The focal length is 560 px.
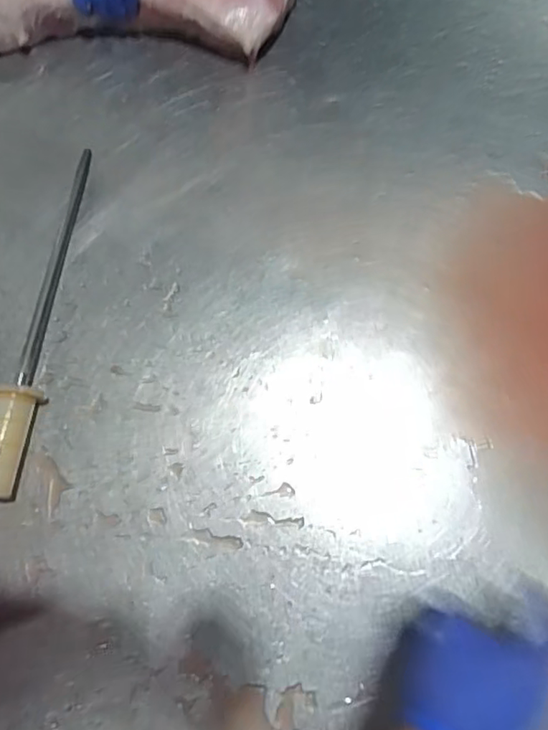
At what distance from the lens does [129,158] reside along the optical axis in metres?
0.667

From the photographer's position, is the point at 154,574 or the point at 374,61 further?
the point at 374,61

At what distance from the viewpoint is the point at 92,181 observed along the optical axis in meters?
0.659

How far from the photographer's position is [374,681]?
1.705 ft

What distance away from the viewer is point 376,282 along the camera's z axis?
0.618 meters

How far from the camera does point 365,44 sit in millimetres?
695

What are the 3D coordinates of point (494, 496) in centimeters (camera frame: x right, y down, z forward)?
(21.9, 12.8, 55.6)

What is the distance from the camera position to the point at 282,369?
1.968 ft

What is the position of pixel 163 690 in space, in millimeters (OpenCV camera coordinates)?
(-95, 283, 527)

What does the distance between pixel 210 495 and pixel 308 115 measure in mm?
468

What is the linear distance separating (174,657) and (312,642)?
0.406 feet

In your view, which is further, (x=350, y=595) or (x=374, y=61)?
(x=374, y=61)

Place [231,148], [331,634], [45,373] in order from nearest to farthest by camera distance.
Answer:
1. [331,634]
2. [45,373]
3. [231,148]

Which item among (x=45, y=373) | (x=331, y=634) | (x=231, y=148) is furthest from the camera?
(x=231, y=148)

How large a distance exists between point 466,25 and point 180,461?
0.678 metres

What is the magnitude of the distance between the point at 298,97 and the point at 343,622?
1.951ft

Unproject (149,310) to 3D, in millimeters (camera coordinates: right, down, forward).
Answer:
(-136, -63, 619)

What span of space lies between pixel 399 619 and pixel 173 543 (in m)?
0.221

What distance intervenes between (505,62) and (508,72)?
17 mm

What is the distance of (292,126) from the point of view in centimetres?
67.3

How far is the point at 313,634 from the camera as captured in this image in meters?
0.532

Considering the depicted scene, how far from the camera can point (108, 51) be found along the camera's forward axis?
2.326 feet

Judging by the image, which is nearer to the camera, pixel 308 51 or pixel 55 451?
pixel 55 451
